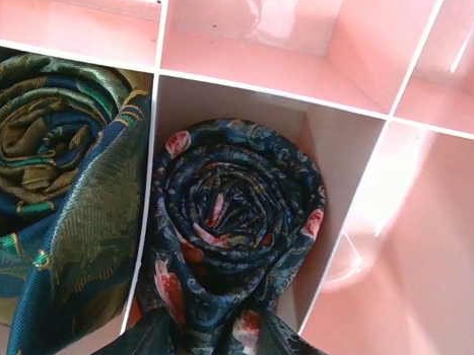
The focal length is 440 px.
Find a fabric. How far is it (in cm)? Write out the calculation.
Position in the image: (238, 197)
Edges: (145, 244), (301, 264)
Apparent size = sqrt((301 - 145)^2 + (264 - 244)^2) = 157 px
Actual size ≈ 5.0 cm
Distance = focal length * actual size / apparent size = 440 * 5.0 / 157 = 14.0 cm
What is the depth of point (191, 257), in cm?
13.4
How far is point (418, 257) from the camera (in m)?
0.189
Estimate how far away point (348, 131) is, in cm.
13.8
